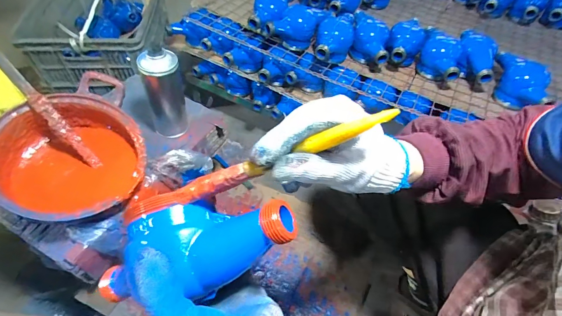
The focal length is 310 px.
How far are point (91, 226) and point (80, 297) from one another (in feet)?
0.57

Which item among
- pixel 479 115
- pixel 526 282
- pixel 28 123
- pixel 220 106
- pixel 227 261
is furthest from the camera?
pixel 220 106

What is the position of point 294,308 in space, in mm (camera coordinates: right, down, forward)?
(28, 325, 673)

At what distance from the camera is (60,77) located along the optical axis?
86.7 cm

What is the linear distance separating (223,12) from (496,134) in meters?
0.74

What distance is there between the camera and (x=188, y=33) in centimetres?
83.8

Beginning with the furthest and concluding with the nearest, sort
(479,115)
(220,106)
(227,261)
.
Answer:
(220,106)
(479,115)
(227,261)

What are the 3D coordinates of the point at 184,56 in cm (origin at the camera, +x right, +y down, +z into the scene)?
(-27.5, -29.0, 88.8)

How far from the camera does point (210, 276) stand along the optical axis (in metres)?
0.24

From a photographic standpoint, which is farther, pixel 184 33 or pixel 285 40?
pixel 184 33

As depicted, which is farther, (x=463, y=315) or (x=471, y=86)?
(x=471, y=86)

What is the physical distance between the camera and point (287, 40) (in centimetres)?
75.2

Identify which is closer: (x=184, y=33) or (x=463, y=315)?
(x=463, y=315)

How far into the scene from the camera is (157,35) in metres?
1.04

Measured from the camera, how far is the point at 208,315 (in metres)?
0.21

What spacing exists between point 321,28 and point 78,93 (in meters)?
0.52

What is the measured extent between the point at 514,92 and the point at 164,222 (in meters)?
0.77

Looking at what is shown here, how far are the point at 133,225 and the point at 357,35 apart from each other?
669mm

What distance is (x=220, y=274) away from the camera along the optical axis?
0.24 m

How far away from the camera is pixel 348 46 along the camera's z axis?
2.401 ft

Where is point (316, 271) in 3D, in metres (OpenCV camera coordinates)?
(0.083, 0.263, 0.719)

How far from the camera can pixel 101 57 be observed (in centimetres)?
84.2

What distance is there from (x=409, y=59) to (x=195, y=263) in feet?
2.44
